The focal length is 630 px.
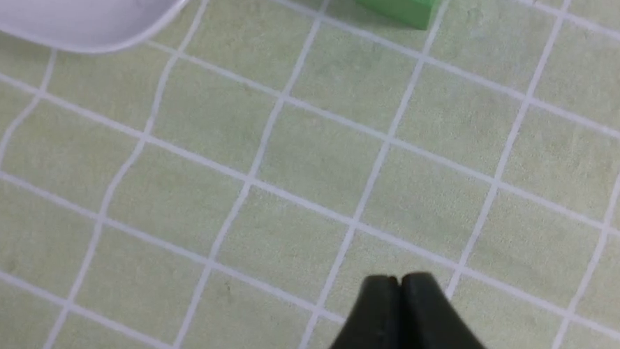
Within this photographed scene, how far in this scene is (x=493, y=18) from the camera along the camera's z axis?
27.2 centimetres

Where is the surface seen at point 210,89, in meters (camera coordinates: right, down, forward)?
(-0.043, -0.037, 0.280)

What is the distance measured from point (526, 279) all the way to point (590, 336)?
3.5 centimetres

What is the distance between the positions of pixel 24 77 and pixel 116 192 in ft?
0.212

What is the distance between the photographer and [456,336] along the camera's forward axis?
0.089m

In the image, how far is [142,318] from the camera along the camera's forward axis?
0.908 ft

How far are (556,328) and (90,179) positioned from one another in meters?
0.208

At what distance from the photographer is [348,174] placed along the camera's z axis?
0.895 feet

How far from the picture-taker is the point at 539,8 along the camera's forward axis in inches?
10.63

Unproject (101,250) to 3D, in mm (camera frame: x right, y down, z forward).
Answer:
(-88, 32, 280)

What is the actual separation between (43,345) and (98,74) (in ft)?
0.383

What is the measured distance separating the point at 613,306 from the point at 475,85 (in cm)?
11.0

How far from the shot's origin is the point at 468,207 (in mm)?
267

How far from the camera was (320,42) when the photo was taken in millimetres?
278

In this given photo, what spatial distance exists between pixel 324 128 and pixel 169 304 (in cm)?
9.9

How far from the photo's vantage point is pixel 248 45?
281 mm

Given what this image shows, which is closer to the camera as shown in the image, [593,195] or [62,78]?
[593,195]

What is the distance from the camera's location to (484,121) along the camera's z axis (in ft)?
0.883

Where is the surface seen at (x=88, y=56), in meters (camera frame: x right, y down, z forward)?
(-0.096, -0.051, 0.286)
